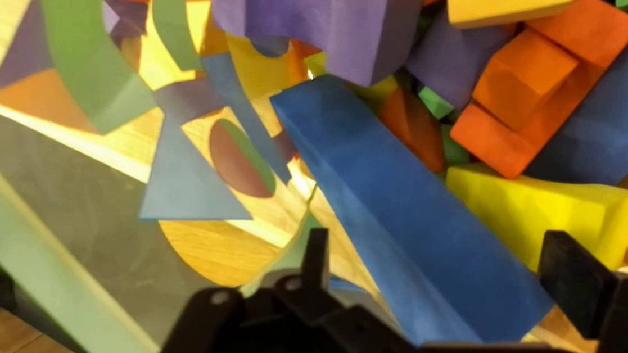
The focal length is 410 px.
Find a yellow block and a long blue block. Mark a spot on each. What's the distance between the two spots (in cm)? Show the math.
Yellow block: at (545, 213), depth ≈ 17.3 cm
Long blue block: at (415, 208), depth ≈ 17.6 cm
Gap in the image plane ≈ 5.4 cm
Depth gap = 17.6 - 17.3 = 0.3 cm
Straight-line distance = √(gap in the image plane² + depth gap²) = √(5.4² + 0.3²) = 5.4 cm
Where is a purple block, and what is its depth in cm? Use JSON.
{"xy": [365, 39], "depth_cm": 15.5}
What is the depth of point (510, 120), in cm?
17.4
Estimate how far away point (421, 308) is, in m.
0.17
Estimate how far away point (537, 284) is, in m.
0.16
